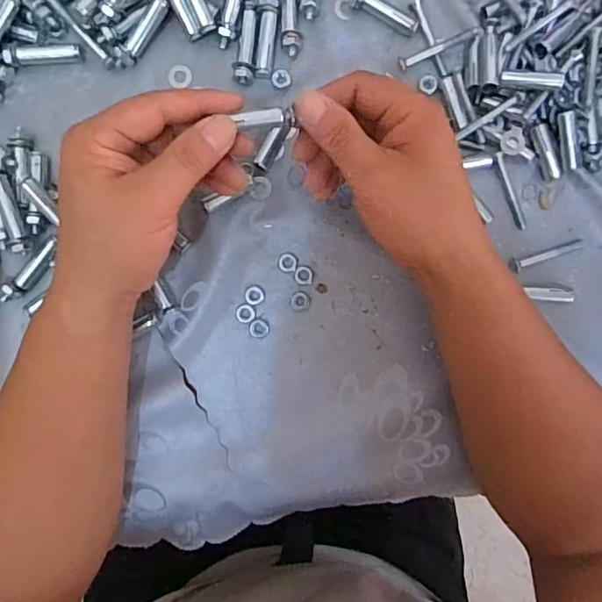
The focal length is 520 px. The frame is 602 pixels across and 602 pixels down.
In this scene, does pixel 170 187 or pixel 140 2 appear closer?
pixel 170 187

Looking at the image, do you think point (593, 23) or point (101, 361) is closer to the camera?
point (101, 361)

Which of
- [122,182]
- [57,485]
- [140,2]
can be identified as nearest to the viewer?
[122,182]

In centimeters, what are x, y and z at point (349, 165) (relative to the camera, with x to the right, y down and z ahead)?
(2.7, -7.5, 28.9)

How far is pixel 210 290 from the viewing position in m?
0.367

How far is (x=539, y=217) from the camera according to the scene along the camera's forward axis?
374 millimetres

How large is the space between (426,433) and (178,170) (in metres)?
0.246

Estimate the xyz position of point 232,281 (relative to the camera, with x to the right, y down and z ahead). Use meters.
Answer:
(-0.048, -0.014, 0.367)

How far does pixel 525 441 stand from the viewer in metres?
0.311

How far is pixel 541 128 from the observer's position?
1.175 ft

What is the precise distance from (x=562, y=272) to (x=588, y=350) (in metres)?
0.059

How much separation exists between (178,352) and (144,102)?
0.553 feet

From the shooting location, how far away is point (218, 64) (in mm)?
367

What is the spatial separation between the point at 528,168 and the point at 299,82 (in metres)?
0.174

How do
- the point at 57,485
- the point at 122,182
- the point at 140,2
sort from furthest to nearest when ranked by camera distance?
the point at 140,2
the point at 57,485
the point at 122,182

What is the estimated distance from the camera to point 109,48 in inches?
14.17

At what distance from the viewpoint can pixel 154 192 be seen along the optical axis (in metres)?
0.266

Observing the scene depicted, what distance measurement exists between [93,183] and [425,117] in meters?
0.178

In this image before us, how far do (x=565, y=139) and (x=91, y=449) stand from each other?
36.6 cm

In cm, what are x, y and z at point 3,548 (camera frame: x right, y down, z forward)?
(-16.6, 13.8, 29.1)

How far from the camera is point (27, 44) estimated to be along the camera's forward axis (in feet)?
1.162

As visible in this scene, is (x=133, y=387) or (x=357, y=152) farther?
(x=133, y=387)

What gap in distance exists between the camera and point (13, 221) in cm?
34.7
